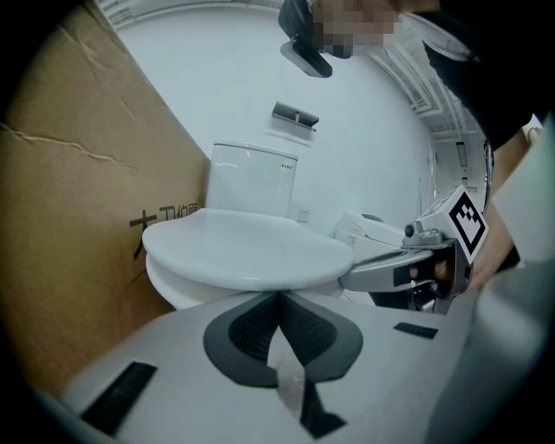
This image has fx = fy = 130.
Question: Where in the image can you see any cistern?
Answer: (253,178)

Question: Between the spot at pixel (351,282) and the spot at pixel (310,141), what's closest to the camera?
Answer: The spot at pixel (351,282).

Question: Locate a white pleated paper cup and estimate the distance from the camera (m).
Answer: No white pleated paper cup in view.

